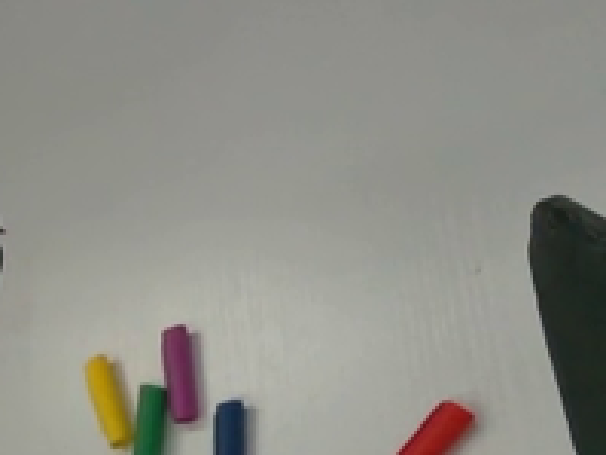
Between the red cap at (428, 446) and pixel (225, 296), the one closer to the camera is the red cap at (428, 446).
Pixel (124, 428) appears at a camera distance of 41.0cm.
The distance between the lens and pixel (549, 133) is 37.9cm.
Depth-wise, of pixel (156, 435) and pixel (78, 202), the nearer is pixel (156, 435).
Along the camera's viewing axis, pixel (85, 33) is 51.6cm out.
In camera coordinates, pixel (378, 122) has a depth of 41.4cm.
